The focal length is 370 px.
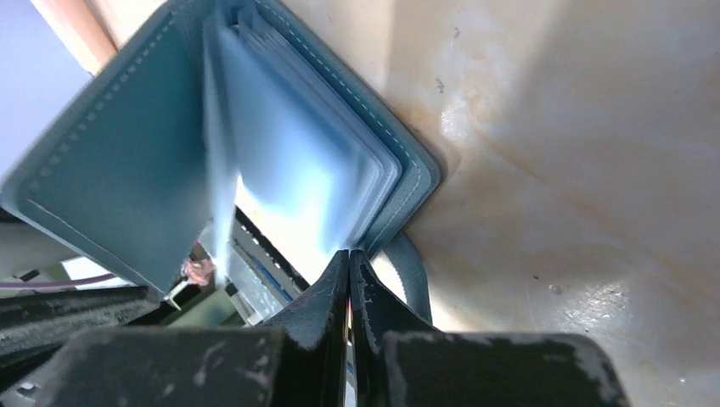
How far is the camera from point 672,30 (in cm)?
4.4

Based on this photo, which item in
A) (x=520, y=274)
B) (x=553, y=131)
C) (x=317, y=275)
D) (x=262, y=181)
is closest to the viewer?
(x=553, y=131)

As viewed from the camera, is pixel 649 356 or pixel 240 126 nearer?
pixel 649 356

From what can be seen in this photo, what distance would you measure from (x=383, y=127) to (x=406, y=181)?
1.5cm

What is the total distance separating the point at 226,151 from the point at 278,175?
0.082 feet

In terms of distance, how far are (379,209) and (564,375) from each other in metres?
0.079

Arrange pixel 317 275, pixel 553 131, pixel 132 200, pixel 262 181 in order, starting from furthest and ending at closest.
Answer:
pixel 317 275 > pixel 262 181 > pixel 132 200 > pixel 553 131

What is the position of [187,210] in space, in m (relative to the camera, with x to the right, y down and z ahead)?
(-0.068, 0.002, 0.143)

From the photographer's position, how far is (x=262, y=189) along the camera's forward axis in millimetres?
153

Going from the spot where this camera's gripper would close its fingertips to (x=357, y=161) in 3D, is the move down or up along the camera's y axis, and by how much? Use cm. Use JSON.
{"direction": "up", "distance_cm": 3.2}

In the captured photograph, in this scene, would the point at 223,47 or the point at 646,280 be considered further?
the point at 223,47

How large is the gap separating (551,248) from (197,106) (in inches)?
4.50

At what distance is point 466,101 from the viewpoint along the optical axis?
0.074 metres

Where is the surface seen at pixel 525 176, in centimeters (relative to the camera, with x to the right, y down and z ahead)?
(3.3, -0.6, 7.4)

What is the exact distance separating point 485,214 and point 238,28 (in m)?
0.084

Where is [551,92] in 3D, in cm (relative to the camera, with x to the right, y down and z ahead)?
(3.1, -1.9, 6.0)

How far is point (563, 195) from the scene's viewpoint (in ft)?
0.228

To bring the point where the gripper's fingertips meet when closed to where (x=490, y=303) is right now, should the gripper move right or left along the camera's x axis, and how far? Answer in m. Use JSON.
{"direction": "right", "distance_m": 0.043}

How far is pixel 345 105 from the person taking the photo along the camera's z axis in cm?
9.7

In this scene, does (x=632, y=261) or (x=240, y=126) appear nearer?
(x=632, y=261)

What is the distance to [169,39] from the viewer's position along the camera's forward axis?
0.103 m

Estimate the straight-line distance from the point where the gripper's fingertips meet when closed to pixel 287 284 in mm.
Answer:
222

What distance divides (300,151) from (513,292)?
73 mm

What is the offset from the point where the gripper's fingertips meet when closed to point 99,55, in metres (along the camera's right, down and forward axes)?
(-0.217, -0.148, 0.158)

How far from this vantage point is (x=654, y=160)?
5.4 cm

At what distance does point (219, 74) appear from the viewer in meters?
0.114

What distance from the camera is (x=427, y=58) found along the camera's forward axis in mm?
75
